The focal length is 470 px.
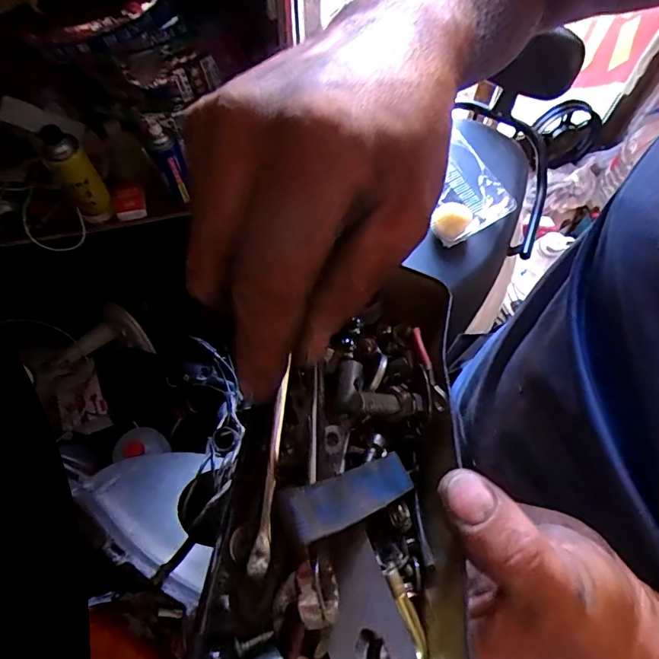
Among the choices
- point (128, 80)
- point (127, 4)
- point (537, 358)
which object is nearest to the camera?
point (537, 358)

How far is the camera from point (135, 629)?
656 millimetres

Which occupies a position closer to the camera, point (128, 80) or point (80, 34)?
point (80, 34)

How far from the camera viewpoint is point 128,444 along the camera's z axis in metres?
1.152

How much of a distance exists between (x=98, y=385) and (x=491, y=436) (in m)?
1.235

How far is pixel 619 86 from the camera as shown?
1.725 metres

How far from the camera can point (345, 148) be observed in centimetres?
12.6

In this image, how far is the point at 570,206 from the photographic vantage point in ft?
5.781

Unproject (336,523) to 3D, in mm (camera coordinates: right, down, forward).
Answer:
(2, 63, 151)

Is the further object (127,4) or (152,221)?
(152,221)

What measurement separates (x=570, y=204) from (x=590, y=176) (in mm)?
137

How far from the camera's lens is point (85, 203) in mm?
873

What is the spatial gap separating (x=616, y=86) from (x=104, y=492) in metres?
2.090

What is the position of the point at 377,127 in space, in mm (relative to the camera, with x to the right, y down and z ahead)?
(13, -57, 132)

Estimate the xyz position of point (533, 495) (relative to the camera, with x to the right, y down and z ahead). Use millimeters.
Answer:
(144, 117, 329)

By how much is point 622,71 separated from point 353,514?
82.60 inches

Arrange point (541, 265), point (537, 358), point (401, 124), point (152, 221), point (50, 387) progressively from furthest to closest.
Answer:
point (541, 265)
point (50, 387)
point (152, 221)
point (537, 358)
point (401, 124)

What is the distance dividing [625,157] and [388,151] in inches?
77.62

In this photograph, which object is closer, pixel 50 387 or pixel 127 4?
pixel 127 4

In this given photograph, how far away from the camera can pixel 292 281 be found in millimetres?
133

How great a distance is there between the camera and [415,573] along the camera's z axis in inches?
7.45

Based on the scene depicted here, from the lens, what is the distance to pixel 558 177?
1734mm

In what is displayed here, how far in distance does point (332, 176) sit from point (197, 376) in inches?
28.08
